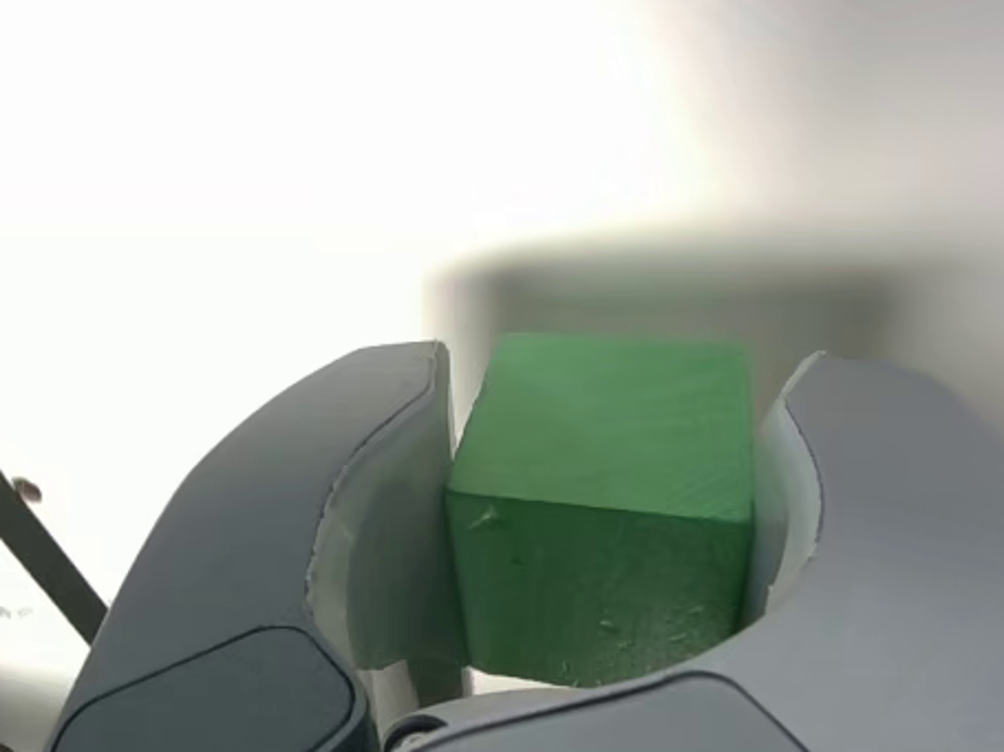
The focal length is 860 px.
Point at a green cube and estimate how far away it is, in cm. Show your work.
Location: (605, 506)
Opposite edges: (449, 511), (753, 511)
Size in the image = 753 − 449 = 304 px
True size ≈ 3.7 cm
Depth = focal length × true size / size in the image = 860 × 3.7 / 304 = 10.5 cm
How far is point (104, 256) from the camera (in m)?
0.18
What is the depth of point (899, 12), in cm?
12.1
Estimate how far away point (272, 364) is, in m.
0.19
